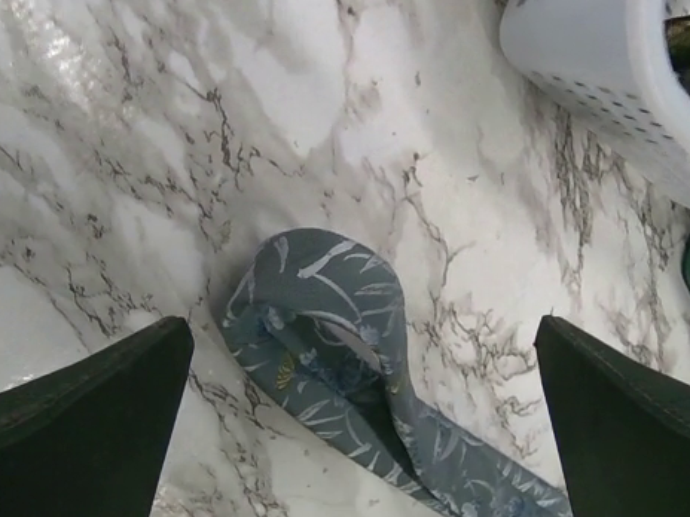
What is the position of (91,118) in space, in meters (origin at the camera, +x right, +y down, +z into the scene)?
(-0.081, -0.045, 0.192)

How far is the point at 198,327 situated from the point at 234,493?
7.5cm

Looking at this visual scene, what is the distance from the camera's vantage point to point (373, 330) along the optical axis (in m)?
0.193

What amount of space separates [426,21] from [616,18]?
0.286 feet

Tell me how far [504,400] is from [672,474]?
250 millimetres

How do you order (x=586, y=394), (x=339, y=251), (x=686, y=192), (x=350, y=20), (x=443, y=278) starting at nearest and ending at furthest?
(x=586, y=394) → (x=339, y=251) → (x=350, y=20) → (x=443, y=278) → (x=686, y=192)

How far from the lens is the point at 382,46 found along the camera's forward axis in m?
0.239

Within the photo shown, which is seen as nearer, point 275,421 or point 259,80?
point 259,80

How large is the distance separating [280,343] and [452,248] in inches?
3.83

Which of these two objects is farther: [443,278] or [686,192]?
[686,192]

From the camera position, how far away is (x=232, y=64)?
21.1 cm

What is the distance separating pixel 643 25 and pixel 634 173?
0.203 meters

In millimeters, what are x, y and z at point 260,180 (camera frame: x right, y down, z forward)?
(-31, -30, 224)

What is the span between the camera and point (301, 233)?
20.4cm

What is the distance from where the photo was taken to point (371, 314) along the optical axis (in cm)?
19.2

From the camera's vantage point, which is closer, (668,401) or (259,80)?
(668,401)

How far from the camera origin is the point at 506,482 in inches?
12.10

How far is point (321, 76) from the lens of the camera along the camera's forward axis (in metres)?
0.228

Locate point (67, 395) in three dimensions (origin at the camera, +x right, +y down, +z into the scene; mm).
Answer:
(-45, 22, 98)

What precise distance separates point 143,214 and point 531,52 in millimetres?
168

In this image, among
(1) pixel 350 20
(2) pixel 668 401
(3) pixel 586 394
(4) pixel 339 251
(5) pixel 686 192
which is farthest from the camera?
(5) pixel 686 192

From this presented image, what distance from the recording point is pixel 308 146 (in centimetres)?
23.1

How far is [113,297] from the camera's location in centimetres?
20.5
